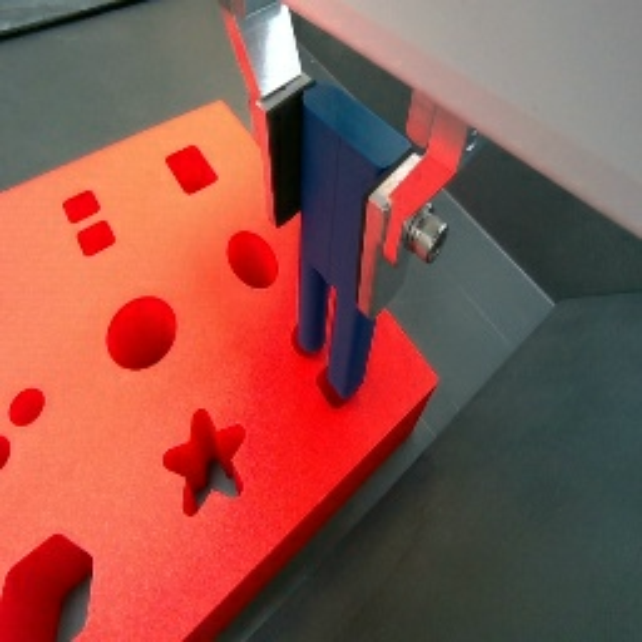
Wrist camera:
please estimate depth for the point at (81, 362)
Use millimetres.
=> 195 millimetres
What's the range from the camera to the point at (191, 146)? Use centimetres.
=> 28 centimetres
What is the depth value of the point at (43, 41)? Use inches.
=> 16 inches
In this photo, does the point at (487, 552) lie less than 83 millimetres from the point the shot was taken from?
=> no
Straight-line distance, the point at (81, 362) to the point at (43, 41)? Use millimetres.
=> 360 millimetres
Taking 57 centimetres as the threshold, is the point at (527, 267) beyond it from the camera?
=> no
